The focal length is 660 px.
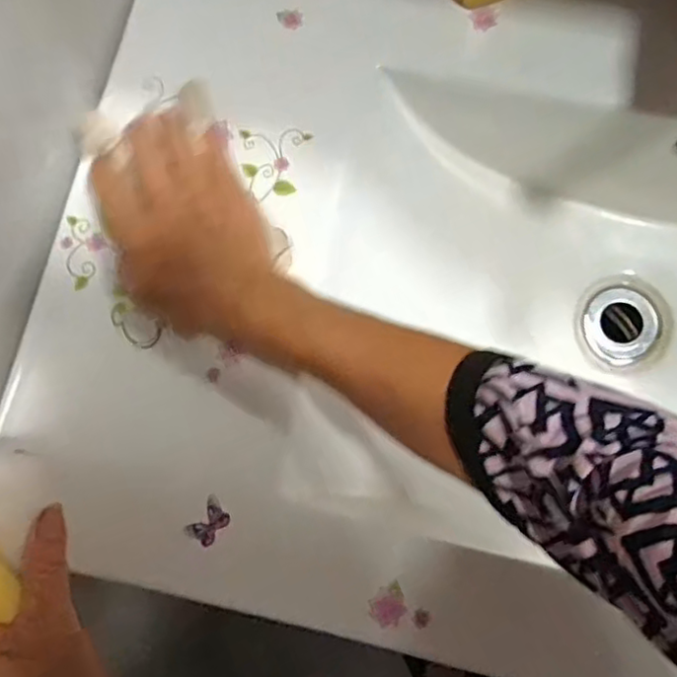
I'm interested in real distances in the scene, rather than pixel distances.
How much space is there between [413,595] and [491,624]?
0.152 feet

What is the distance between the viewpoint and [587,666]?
0.368 metres

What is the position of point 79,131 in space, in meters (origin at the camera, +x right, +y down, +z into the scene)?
(-0.167, -0.134, 0.426)

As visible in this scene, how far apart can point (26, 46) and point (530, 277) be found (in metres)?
0.378

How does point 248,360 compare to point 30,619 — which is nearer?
point 30,619

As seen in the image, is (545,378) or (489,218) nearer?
(545,378)

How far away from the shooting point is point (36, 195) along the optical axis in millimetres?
407

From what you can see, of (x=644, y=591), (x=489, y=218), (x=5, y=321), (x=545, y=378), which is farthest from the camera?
(x=489, y=218)

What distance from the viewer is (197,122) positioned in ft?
1.376

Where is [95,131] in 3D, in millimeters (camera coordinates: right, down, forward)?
(-158, -135, 429)

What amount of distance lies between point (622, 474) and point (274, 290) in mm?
188

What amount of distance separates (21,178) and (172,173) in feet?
0.285

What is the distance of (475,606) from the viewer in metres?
0.376

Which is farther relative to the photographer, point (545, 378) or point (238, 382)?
point (238, 382)

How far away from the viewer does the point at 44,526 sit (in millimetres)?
329

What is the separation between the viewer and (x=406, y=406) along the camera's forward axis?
316 millimetres

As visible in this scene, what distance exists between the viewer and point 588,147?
0.466 meters

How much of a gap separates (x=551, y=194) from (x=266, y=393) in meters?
0.285

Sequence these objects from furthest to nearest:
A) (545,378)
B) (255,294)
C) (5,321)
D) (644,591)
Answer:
1. (5,321)
2. (255,294)
3. (545,378)
4. (644,591)

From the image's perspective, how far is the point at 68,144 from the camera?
42.2cm

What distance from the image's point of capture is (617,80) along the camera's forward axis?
428mm

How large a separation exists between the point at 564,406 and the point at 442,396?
0.054m

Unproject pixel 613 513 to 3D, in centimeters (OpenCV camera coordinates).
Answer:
(10.5, 6.6, 25.1)
